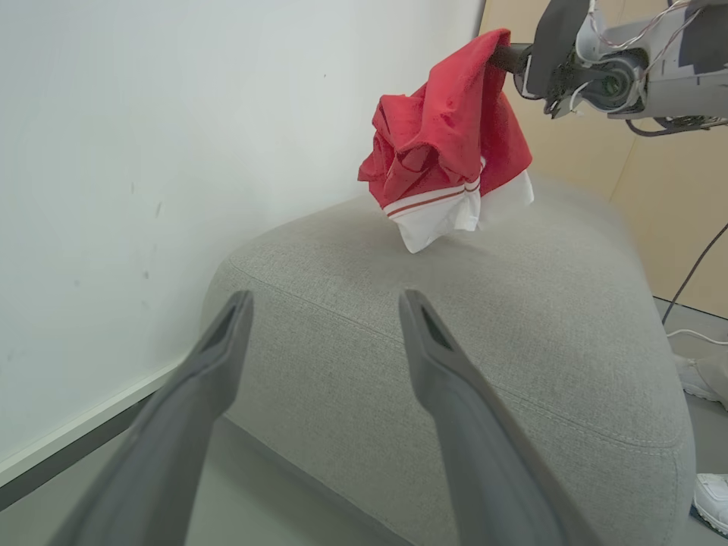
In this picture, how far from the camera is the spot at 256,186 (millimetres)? 647 mm
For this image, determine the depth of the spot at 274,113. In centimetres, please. 63.0 cm
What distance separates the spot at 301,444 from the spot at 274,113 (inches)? 20.9 in
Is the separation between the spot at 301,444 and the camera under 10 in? no
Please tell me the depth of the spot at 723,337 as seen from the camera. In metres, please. 1.231 m
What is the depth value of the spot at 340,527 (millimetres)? 480 mm
